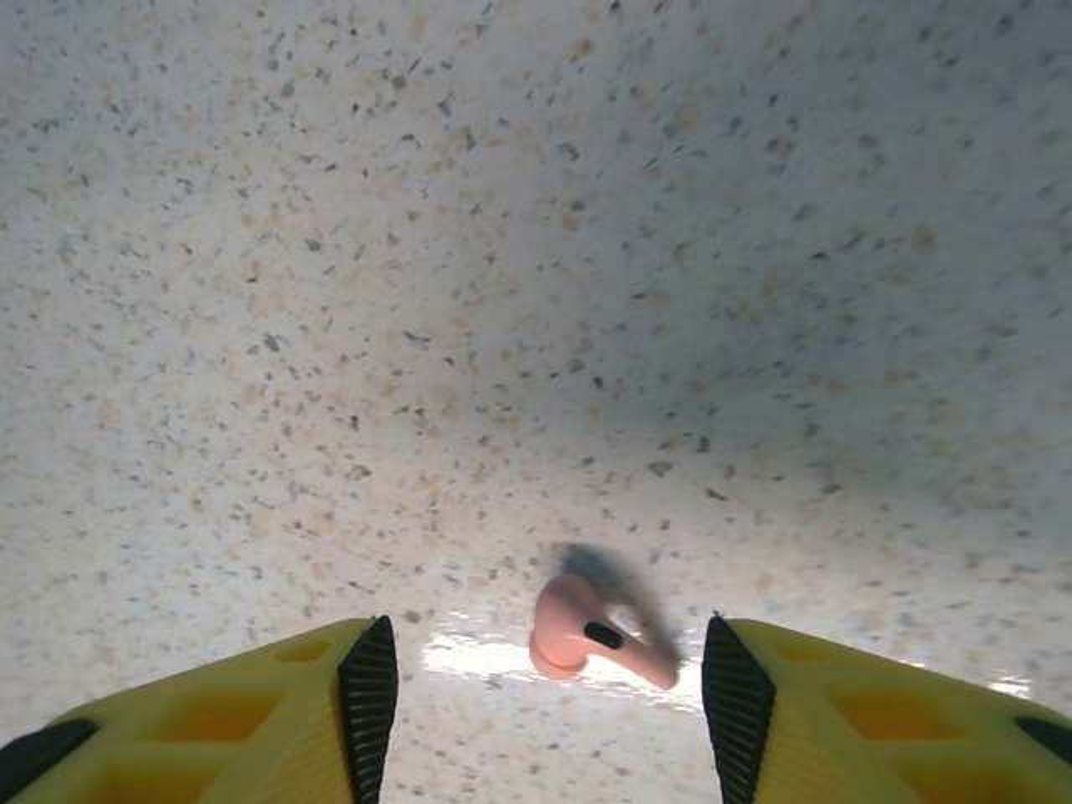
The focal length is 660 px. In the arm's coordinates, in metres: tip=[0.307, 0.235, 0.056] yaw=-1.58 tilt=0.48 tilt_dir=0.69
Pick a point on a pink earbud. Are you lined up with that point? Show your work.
Pink earbud: at (578, 633)
Going straight down, the gripper lands at: (618, 553)
Gap right in the image ≈ -0.006 m
Gap up in the image ≈ -0.015 m
Image right, in the arm's axes = (cos(yaw), sin(yaw)) = (cos(-1.58), sin(-1.58)) = (-0.009, -1.000)
Image up, in the arm's axes = (-sin(yaw), cos(yaw)) = (1.000, -0.009)
Move = gap right × image right + gap up × image up = -0.006 × (-0.009, -1.000) + (-0.015) × (1.000, -0.009) = (-0.015, 0.006) m
New position = tip + move = (0.307, 0.235) + (-0.015, 0.006) = (0.292, 0.241) m
Length of the move = √((-0.015)² + 0.006²) = 0.016 m
Lined up (within 0.02 m)? 0.016 < 0.02, so yes
